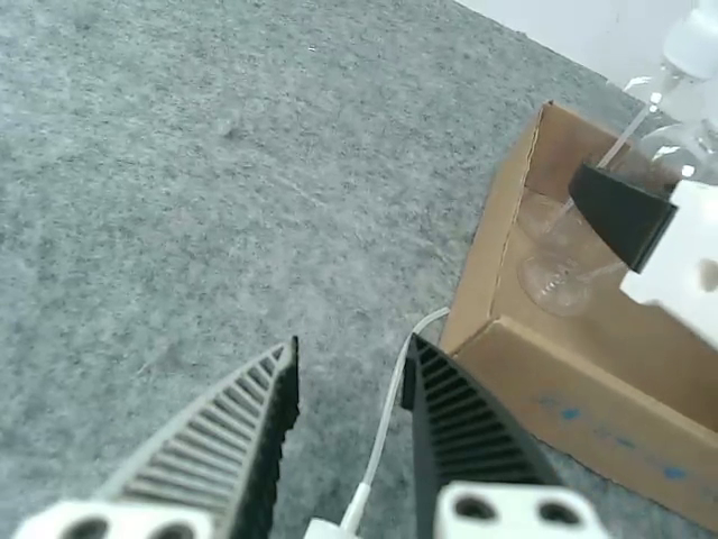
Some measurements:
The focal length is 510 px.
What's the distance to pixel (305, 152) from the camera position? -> I'd say 282 millimetres.
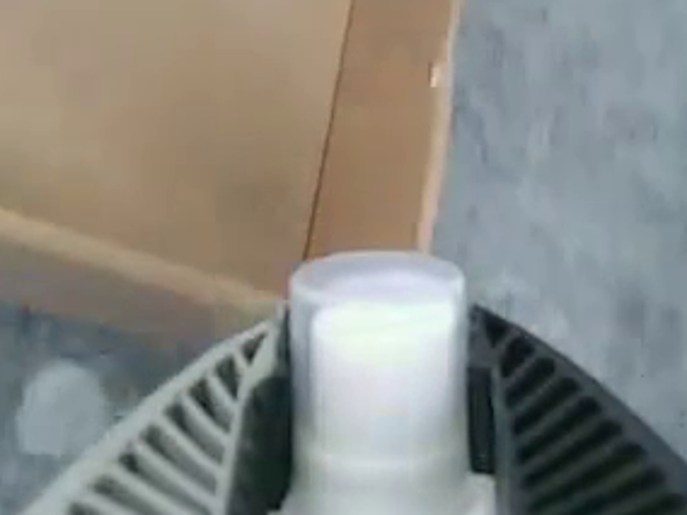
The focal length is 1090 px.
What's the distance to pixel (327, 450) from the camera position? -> I'd say 124 millimetres.
